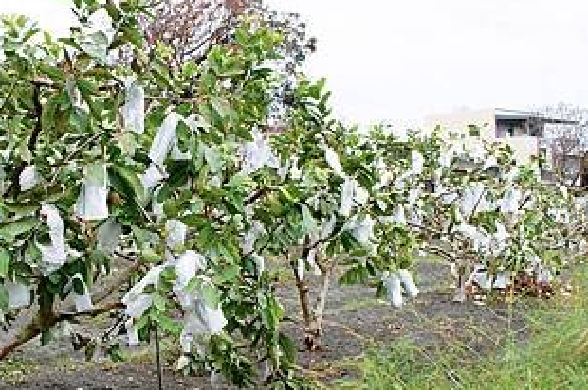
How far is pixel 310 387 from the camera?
3313mm

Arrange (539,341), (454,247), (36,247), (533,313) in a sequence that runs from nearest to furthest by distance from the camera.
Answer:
(36,247) → (539,341) → (533,313) → (454,247)

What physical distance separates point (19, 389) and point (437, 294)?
17.7 ft

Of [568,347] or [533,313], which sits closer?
[568,347]

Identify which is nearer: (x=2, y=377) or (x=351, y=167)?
(x=351, y=167)

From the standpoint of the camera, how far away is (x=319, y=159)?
3329mm

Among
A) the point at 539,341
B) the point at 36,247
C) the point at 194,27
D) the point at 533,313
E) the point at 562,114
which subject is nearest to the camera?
the point at 36,247

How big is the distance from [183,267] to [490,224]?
19.1 feet

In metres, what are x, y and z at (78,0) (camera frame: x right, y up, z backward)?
(-0.55, 0.49, -2.45)

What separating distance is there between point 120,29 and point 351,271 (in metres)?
1.35

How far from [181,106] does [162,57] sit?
17 cm

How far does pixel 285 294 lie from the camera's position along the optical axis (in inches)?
340

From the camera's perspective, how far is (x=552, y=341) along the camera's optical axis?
4.66 metres

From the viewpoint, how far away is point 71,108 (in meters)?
2.46

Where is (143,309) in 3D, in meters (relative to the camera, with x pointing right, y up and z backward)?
(-0.35, -0.27, -2.28)

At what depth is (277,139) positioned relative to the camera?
367cm

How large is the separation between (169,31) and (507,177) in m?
10.0

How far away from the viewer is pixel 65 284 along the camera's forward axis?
8.11ft

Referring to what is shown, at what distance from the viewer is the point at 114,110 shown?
259 centimetres

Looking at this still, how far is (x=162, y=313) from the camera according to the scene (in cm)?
231

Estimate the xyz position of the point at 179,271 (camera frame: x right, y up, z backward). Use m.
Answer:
(-0.26, -0.18, -2.24)

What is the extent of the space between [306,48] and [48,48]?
17765 millimetres
